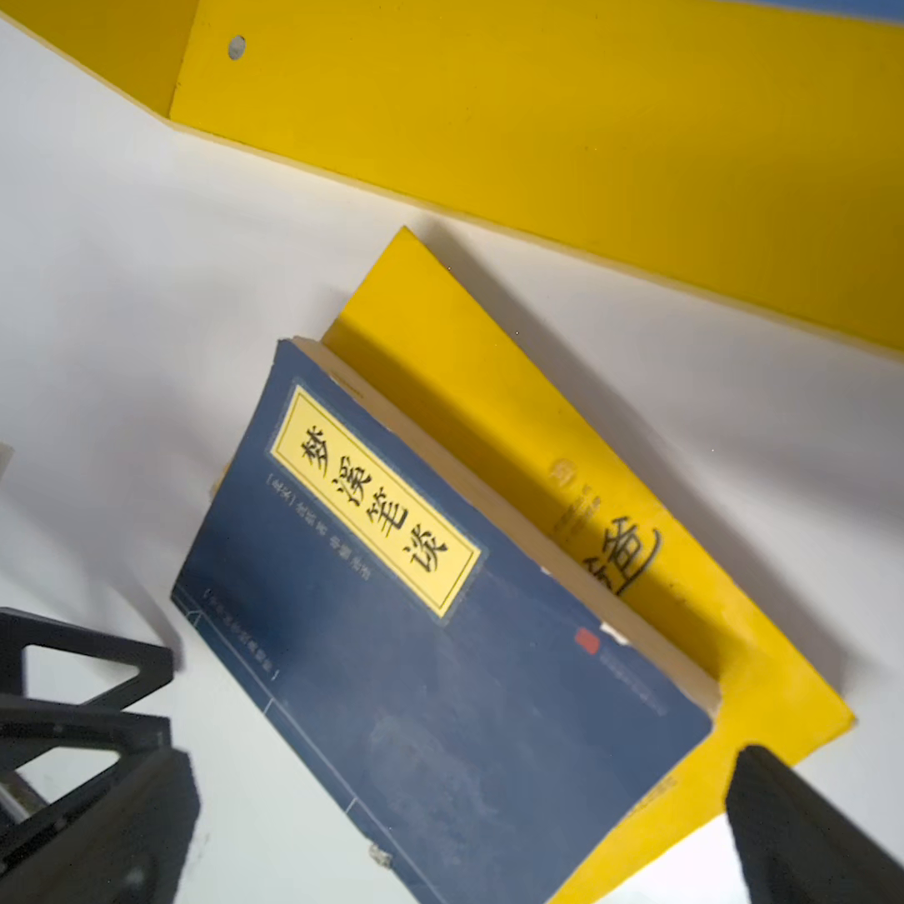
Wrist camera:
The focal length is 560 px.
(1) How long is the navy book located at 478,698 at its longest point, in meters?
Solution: Estimated 0.18 m.
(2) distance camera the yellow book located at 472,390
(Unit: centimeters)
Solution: Approximately 20 cm.
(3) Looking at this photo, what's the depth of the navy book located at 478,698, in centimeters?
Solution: Depth: 19 cm.
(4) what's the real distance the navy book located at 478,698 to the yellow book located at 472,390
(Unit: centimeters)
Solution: Best guess: 10 cm.
